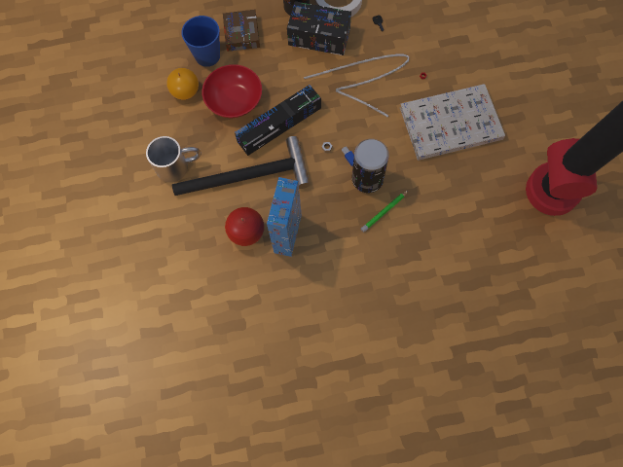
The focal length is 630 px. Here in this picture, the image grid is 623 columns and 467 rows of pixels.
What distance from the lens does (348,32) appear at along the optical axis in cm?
140.5

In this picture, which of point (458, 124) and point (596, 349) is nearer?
point (596, 349)

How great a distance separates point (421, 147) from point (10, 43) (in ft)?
3.151

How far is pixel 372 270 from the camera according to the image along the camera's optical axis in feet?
4.116

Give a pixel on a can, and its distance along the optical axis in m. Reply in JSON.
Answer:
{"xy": [370, 165], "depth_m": 1.195}

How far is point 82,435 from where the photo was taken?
1.163m

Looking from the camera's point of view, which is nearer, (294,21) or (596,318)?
(596,318)

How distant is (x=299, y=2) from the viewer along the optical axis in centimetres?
139.1

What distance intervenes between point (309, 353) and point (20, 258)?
0.612m

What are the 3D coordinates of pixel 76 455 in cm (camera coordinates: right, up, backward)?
(-42.7, -40.4, -115.2)

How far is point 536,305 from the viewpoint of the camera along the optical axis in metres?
1.226

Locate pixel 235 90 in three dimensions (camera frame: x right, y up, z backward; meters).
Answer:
(-0.168, 0.313, -1.389)

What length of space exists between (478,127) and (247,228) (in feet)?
1.745

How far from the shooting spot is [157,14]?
1464mm

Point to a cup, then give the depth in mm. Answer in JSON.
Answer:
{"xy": [202, 35], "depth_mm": 1401}

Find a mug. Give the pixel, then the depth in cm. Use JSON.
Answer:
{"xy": [166, 155], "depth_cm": 134.1}

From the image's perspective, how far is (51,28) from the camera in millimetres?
1456

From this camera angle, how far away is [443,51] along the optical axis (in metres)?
1.417

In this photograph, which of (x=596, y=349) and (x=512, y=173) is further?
(x=512, y=173)

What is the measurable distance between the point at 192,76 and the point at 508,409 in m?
0.919
